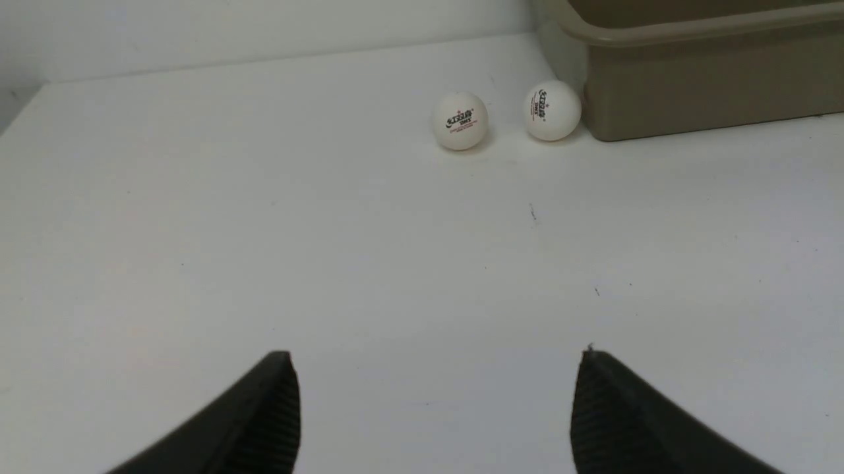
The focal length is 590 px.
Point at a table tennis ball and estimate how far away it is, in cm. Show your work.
Position in the image: (458, 119)
Edges: (459, 92), (459, 149)
Size in pixels = 149 − 92 = 57 px
True size ≈ 4.1 cm
Distance = focal length × true size / size in pixels = 590 × 4.1 / 57 = 42.4 cm
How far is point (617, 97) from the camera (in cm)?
39.2
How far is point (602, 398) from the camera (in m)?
0.10
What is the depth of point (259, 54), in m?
0.57
